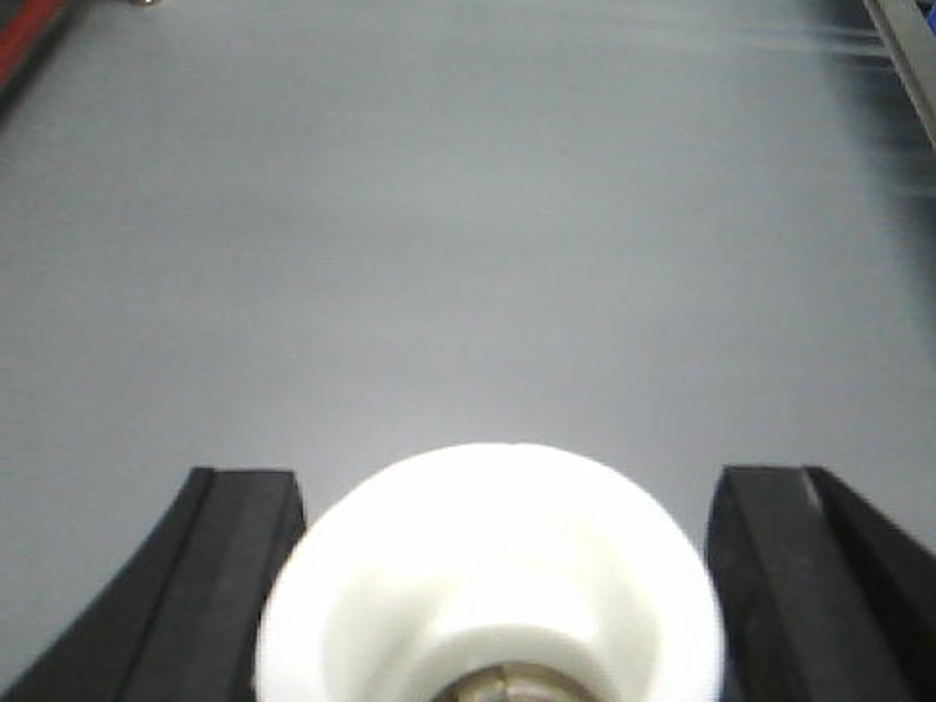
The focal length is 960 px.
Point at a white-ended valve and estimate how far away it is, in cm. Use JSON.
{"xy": [499, 607], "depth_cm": 11.9}
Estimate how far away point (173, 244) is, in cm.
163.2
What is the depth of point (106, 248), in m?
1.61
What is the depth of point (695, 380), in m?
1.53
